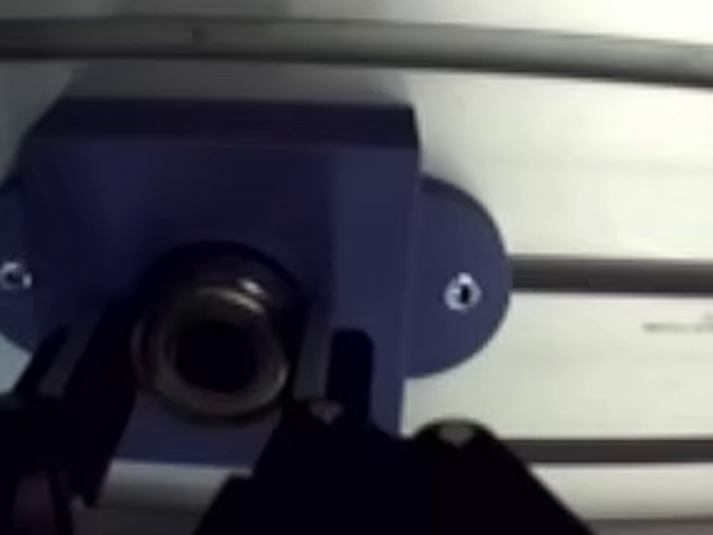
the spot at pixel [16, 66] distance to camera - 0.189 metres
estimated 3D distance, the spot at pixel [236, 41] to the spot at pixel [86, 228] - 0.050 metres
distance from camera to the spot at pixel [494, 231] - 0.198 metres
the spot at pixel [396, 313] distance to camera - 0.186 metres
